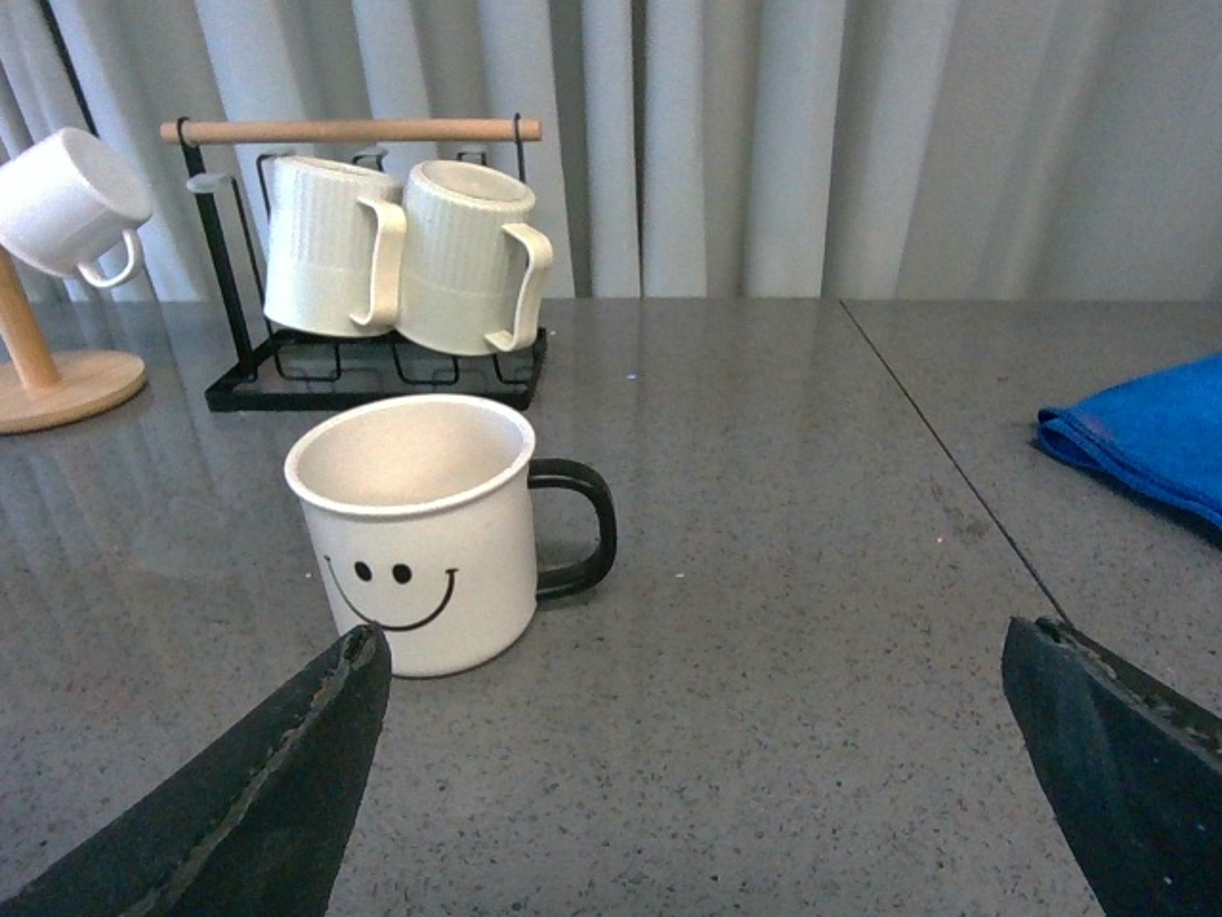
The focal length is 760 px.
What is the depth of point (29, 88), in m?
0.65
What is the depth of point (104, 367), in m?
0.57
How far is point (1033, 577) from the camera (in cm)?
35.7
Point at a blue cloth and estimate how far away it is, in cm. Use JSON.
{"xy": [1148, 430], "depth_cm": 43.1}
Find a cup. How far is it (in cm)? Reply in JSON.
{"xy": [413, 486], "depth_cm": 34.5}
